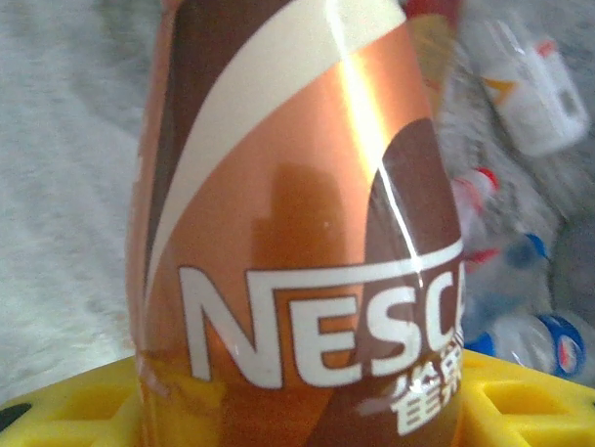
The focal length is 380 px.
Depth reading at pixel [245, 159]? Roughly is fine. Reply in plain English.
Roughly 5 centimetres.
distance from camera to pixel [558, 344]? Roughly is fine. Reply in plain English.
About 30 centimetres.
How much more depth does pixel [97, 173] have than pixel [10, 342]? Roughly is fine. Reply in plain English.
My estimate is 3 centimetres.
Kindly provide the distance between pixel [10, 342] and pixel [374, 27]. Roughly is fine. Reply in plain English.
They're about 19 centimetres apart.
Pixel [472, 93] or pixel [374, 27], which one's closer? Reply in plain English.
Pixel [374, 27], I think.
